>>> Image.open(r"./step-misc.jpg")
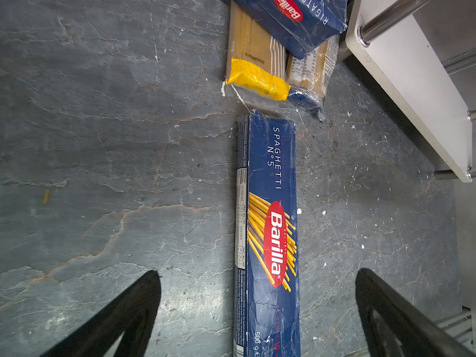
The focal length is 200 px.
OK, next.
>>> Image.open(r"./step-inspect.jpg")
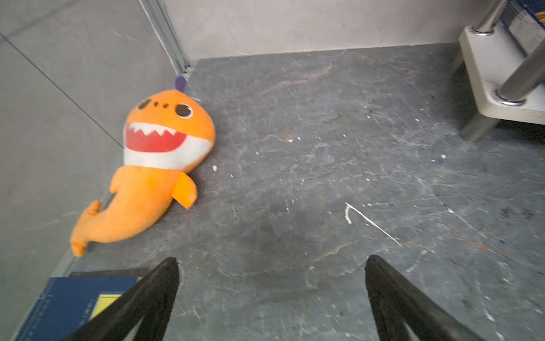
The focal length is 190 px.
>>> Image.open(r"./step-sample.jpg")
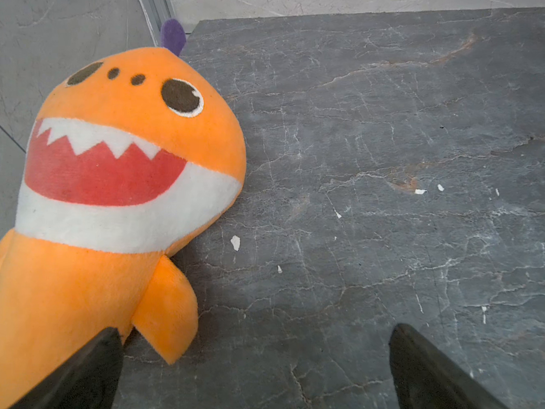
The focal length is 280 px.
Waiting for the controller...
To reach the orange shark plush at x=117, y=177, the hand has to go left.
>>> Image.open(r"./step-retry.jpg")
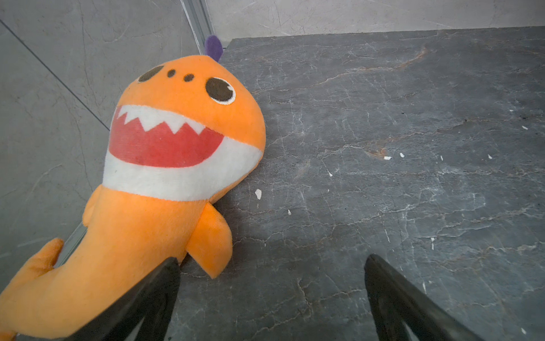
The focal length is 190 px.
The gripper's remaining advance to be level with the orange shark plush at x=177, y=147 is 4.9 cm.
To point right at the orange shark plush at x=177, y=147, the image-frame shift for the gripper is up.
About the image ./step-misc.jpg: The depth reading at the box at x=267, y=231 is 21.2 cm.
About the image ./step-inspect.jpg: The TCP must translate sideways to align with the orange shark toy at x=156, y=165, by 14.2 cm left.
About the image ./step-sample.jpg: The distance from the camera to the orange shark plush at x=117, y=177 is 12.1 cm.
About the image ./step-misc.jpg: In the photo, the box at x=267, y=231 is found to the right of the gripper.
